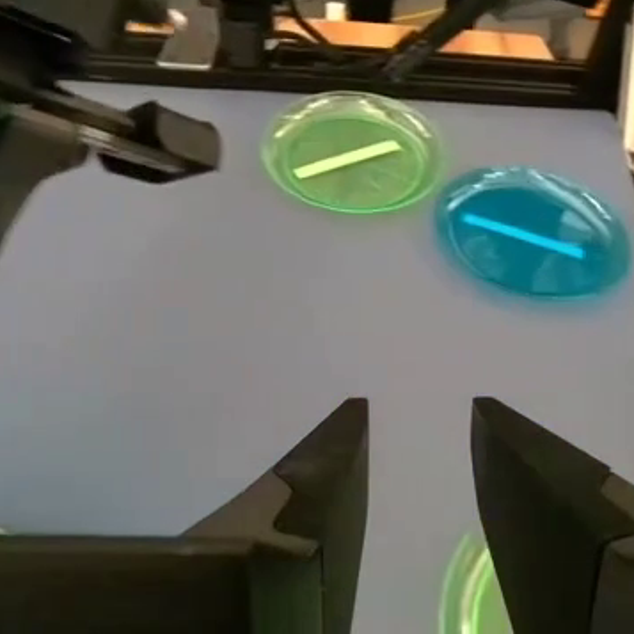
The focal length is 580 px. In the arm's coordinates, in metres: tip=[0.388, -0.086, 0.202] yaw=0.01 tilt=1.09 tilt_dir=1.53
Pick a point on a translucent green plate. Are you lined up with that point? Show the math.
Translucent green plate: pixel (352, 148)
Spot straight below the gripper: below the image
Offset right in the image ≈ -0.003 m
Offset up in the image ≈ 0.401 m
Image right, in the arm's axes = (cos(yaw), sin(yaw)) = (cos(0.01), sin(0.01)) = (1.000, 0.010)
Image up, in the arm's axes = (-sin(yaw), cos(yaw)) = (-0.010, 1.000)
Move = offset right · image right + offset up · image up = -0.003 · (1.000, 0.010) + 0.401 · (-0.010, 1.000) = (-0.007, 0.401) m
Target = tip + move = (0.388, -0.086) + (-0.007, 0.401) = (0.381, 0.315) m
Distance to move = √((-0.007)² + 0.401²) = 0.401 m
Lined up (within 0.02 m)? 0.401 ≥ 0.02, so no
